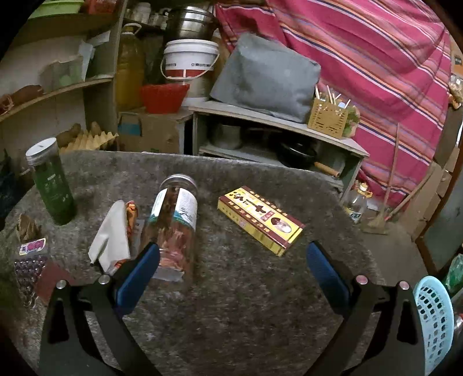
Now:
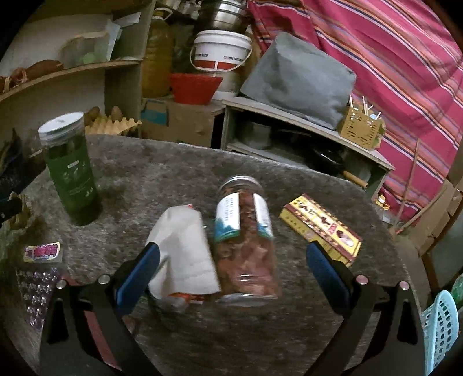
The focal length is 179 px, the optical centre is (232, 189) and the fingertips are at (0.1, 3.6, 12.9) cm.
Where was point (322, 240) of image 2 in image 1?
[253, 227]
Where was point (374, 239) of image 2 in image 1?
[326, 226]
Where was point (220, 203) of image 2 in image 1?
[156, 198]
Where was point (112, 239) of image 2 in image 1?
[82, 233]
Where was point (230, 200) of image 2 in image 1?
[160, 194]
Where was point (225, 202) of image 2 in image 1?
[157, 196]
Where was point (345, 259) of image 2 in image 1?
[278, 245]
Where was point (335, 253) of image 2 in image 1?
[268, 240]
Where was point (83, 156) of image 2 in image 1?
[59, 171]
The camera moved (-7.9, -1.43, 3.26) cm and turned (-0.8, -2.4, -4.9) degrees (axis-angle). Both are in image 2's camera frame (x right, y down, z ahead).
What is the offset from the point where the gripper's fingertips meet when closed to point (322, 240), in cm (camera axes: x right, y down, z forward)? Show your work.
Match in image 1: (253, 227)
Lens distortion: too large to triangulate
Estimated depth ≈ 19.7 cm
Right of the camera ≈ 11.2 cm
Down from the camera ≈ 6.3 cm
Offset = (right, down, depth) − fingertips = (11.2, 6.3, 19.7) − (0.1, 3.6, 12.9) = (11.1, 2.7, 6.8) cm
Is that point where the fingertips would close? no
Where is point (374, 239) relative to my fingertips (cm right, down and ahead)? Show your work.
Match in image 1: (326, 226)
Lens distortion: too large to triangulate
Estimated depth ≈ 22.3 cm
Right of the camera ≈ 24.3 cm
Down from the camera ≈ 8.5 cm
Offset = (right, down, depth) − fingertips = (24.3, 8.5, 22.3) − (0.1, 3.6, 12.9) = (24.2, 4.9, 9.4) cm
Is that point where the fingertips would close? no
